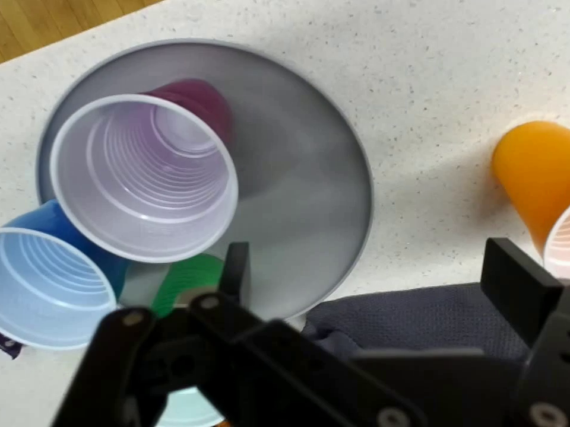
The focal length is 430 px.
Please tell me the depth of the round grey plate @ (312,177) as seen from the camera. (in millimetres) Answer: 342
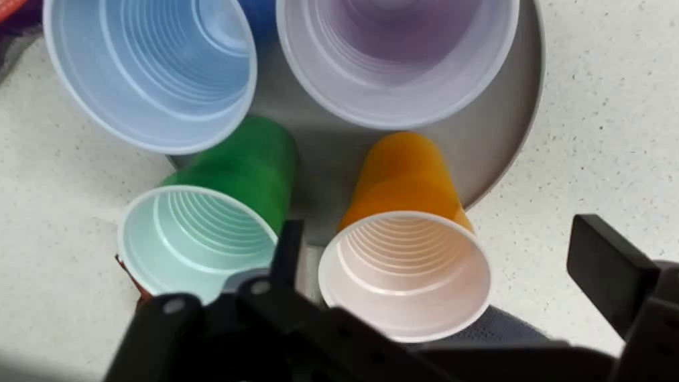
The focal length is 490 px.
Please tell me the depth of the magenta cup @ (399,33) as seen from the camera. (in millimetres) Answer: 303
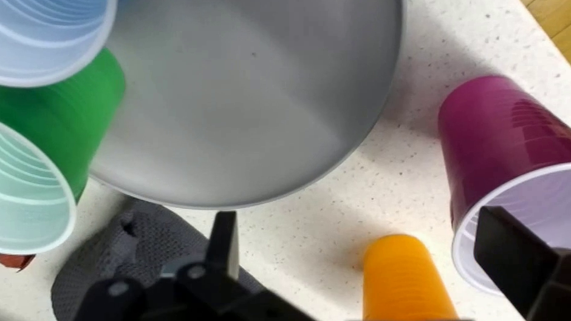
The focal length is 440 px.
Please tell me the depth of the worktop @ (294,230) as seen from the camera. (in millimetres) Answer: 382
